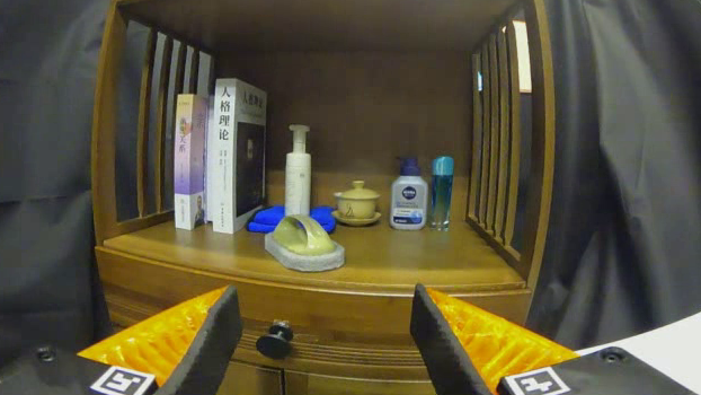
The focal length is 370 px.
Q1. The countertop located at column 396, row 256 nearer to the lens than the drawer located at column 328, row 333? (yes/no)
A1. no

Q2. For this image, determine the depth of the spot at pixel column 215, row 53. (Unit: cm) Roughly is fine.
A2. 68cm

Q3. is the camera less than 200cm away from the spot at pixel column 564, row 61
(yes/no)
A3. yes

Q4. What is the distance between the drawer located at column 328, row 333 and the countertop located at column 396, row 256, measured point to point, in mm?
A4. 150mm

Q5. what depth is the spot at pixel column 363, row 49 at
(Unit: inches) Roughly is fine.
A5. 26in

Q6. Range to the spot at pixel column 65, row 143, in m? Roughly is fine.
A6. 0.79m

